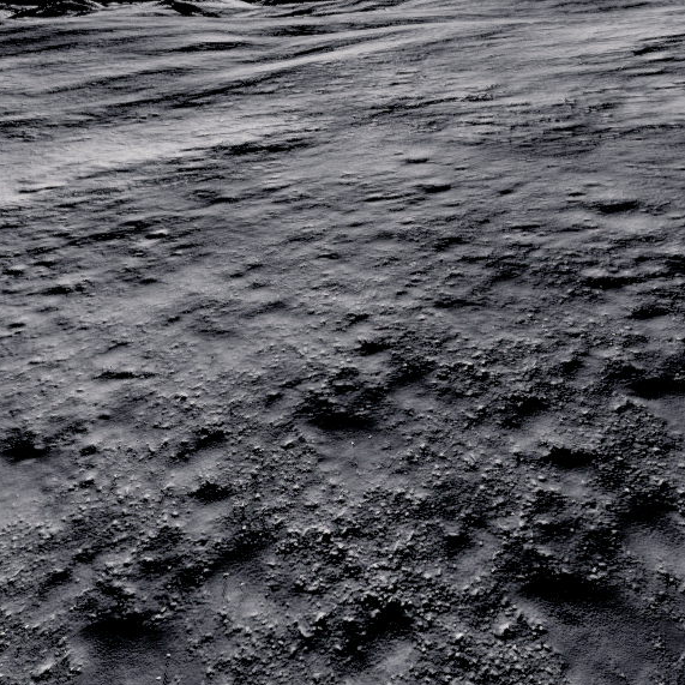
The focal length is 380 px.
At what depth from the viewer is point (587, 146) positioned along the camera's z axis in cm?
1397

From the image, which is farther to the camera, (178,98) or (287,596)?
(178,98)

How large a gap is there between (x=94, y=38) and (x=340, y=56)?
6353 centimetres

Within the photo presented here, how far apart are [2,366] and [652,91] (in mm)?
26831

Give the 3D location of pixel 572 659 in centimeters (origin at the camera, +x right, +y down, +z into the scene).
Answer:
(274, 376, 444)

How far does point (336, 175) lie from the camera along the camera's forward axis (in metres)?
16.1

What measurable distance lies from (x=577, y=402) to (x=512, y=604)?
3570mm

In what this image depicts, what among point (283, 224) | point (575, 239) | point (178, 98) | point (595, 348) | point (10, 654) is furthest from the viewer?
point (178, 98)

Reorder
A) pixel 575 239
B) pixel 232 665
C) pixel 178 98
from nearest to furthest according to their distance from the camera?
pixel 232 665, pixel 575 239, pixel 178 98

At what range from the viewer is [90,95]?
3758cm

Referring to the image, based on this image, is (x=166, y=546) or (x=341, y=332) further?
(x=341, y=332)

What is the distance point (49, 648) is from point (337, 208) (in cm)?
1279

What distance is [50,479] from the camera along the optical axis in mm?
6961

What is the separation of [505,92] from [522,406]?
21.5m

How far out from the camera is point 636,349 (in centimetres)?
733

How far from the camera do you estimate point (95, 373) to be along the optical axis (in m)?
8.83

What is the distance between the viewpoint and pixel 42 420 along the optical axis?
798cm

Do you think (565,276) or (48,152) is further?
(48,152)

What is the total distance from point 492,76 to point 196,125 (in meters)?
19.9

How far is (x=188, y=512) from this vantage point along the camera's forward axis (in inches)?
245

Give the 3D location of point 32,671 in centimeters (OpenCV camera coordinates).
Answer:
(-391, 417, 502)

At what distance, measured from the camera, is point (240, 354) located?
871cm

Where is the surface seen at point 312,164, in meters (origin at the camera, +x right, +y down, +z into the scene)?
(-1.33, -8.10, 17.60)
